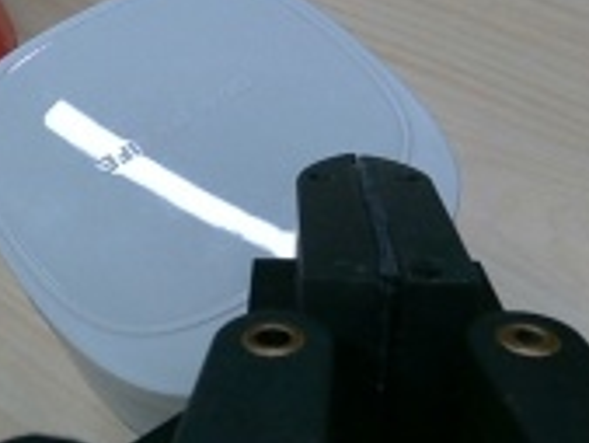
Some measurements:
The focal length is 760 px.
Which is farther away in this picture, the point at (409, 207) or the point at (238, 368)?
a) the point at (238, 368)
b) the point at (409, 207)
b
I'm trying to figure out if the point at (458, 354) or the point at (552, 141) is closer to the camera. Which?
a) the point at (552, 141)
b) the point at (458, 354)
b
Tell me if the point at (360, 200) is nearer to the camera than 120 mm.
a) No
b) Yes
b
Give me the range from the camera to the point at (510, 120).
a) 279 mm
b) 597 mm
c) 408 mm
a
